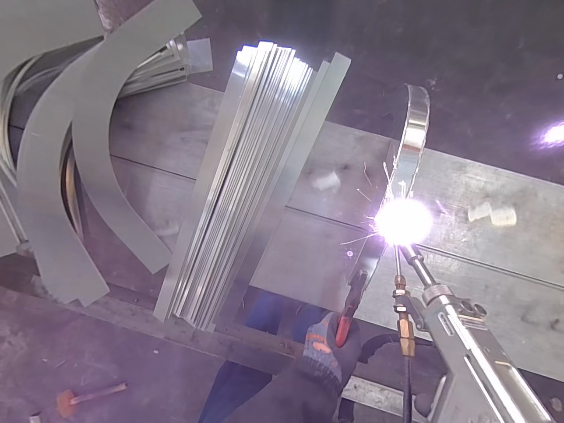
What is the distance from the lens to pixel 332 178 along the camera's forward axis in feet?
1.32

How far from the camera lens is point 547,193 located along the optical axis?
1.245 feet

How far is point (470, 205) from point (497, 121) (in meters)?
0.84

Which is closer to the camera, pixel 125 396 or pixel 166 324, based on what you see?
pixel 166 324

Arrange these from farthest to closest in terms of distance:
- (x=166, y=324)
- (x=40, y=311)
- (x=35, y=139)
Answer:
(x=40, y=311) → (x=166, y=324) → (x=35, y=139)

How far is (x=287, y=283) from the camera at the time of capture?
427 millimetres

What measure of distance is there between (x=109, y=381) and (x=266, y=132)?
1.48 meters

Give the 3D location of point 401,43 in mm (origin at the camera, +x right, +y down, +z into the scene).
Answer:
(476, -668, 976)

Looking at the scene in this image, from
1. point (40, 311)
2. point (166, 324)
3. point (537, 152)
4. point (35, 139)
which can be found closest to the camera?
point (35, 139)

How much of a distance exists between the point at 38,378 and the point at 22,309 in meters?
0.37

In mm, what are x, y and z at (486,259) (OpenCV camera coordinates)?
(329, 77, 396)

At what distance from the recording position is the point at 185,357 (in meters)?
1.16

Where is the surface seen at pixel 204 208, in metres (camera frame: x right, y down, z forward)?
(-0.130, -0.006, 0.414)

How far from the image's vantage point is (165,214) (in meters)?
0.43

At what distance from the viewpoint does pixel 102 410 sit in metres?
1.22

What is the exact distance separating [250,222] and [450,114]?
3.289 ft

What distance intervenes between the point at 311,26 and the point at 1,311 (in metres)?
1.92

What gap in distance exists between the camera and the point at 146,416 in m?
1.22

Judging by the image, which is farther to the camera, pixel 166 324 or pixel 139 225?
pixel 166 324

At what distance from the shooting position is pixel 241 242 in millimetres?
417

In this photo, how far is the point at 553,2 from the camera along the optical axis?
897 millimetres

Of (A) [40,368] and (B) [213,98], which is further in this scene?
(A) [40,368]

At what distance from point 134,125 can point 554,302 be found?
751 mm
